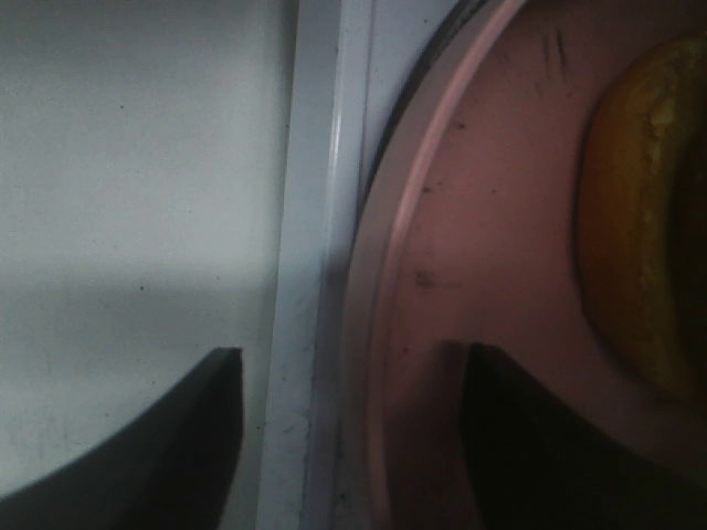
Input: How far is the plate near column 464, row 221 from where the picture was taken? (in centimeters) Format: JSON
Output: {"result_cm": 13.5}
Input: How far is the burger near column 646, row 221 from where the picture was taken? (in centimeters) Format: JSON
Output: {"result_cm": 13.5}
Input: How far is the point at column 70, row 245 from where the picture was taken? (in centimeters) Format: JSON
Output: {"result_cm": 14.3}
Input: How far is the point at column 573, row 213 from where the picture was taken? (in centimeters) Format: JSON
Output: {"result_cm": 15.5}
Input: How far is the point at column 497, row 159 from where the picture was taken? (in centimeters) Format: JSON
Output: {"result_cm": 14.0}
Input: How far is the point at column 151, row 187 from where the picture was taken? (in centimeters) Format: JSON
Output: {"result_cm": 15.2}
